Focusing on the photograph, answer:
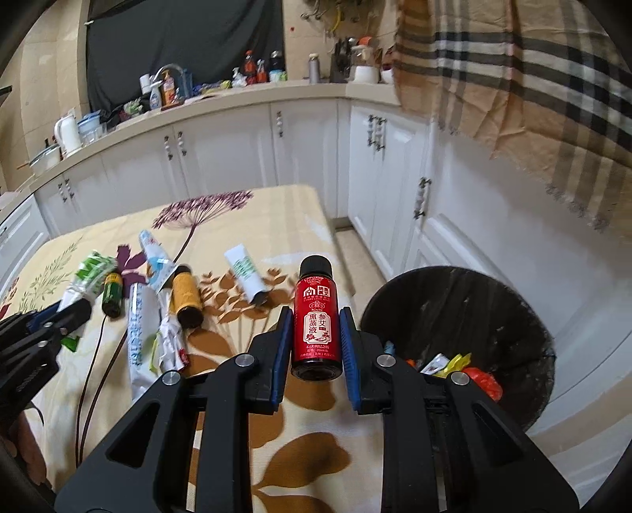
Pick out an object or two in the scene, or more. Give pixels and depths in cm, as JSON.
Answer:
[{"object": "desk", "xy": [308, 446], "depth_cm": 11.1}, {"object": "upright red bottle", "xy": [316, 322], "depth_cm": 10.8}, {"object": "black trash bin", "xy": [465, 312], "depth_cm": 32.2}]

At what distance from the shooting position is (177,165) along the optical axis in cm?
92.4

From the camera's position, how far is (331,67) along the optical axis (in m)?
1.117

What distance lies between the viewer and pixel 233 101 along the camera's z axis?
0.805 meters

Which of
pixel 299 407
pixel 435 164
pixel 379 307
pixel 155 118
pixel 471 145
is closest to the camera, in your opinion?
pixel 299 407

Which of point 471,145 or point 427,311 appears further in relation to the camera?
point 471,145

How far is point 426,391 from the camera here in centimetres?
6.5

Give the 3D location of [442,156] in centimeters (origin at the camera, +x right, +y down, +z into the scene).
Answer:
(28.6, -22.5, 47.3)

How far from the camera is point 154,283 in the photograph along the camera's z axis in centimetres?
20.7

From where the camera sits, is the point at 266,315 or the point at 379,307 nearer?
the point at 266,315

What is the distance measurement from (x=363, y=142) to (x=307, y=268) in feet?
2.944

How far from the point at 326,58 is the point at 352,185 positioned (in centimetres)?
88.4

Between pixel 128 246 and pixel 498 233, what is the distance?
623mm

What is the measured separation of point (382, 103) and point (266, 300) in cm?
74.5

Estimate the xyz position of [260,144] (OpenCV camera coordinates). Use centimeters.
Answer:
(-24.8, -48.4, 97.4)

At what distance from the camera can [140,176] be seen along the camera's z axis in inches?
35.21

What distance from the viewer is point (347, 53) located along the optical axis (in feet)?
3.301

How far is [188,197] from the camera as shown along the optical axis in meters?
1.036
